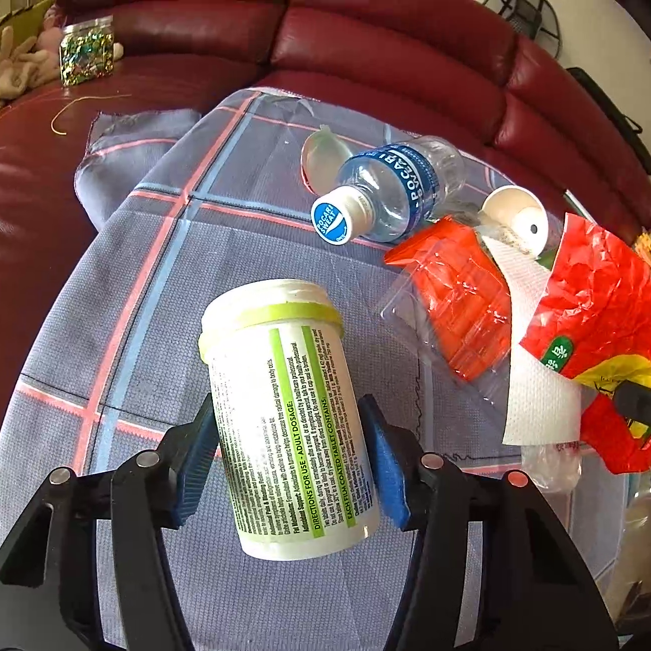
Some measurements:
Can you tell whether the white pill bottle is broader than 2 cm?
Yes.

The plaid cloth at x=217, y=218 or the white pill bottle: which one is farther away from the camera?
The plaid cloth.

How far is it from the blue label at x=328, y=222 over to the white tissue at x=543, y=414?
16.1 cm.

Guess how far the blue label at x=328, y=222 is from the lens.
16.7 cm.

